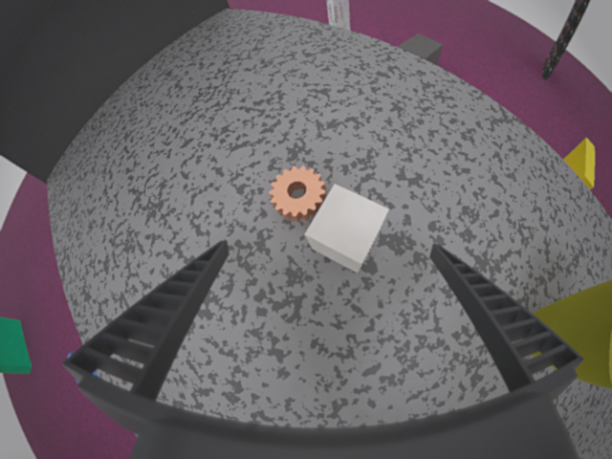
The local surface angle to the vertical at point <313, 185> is 89°.
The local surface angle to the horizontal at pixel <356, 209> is 0°.
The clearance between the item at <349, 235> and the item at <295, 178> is 10 millimeters.
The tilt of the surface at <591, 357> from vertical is 3°.
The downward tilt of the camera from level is 70°.
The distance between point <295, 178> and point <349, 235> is 80 millimeters.
